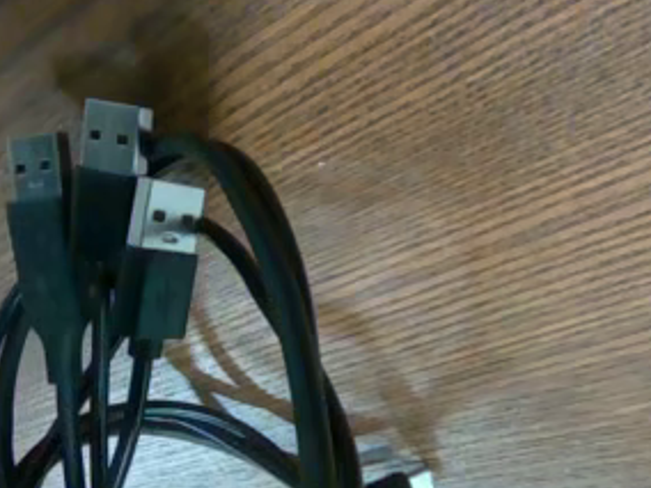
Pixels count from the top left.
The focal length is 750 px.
(1) Is the spot at (583, 17) nearer the camera than the spot at (512, 468) is? (yes/no)
Solution: yes
(2) For this image, determine the depth of the spot at (324, 441). Reply in plain English.
Solution: The camera sees the spot at (324, 441) at a depth of 8.7 centimetres.
(3) What's the z-distance of the spot at (427, 475) from the camera? Reply in plain English.
Solution: Seen from the camera, the spot at (427, 475) lies at a depth of 18.2 centimetres.
(4) Estimate depth: the spot at (601, 470). Reply in plain English.
Solution: Measured from the camera, the spot at (601, 470) is 16.2 centimetres away.
(5) Work out whether the spot at (317, 454) or the spot at (138, 282) is the more distant one. Reply in plain English.
Solution: Measured from the camera, the farther of the spot at (317, 454) and the spot at (138, 282) is the spot at (138, 282).
(6) Please estimate how far the spot at (324, 441) lies from the spot at (317, 454). Reply in plain English.
Solution: The estimated distance from the spot at (317, 454) to the spot at (324, 441) is 0.2 centimetres.
